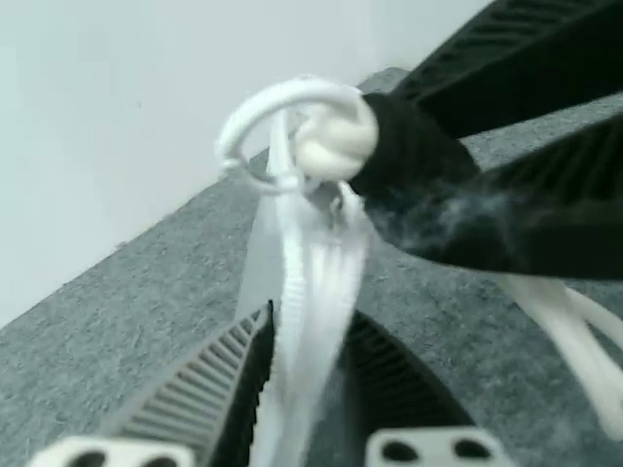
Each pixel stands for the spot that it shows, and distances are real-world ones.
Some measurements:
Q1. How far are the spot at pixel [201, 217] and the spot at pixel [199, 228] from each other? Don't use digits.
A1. Sixteen millimetres

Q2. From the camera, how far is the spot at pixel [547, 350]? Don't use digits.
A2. Two hundred thirty-six millimetres

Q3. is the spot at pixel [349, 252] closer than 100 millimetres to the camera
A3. Nope

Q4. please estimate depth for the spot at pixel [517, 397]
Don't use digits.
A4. Two hundred twenty-four millimetres

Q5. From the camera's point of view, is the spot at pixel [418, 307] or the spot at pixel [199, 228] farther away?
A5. The spot at pixel [199, 228]

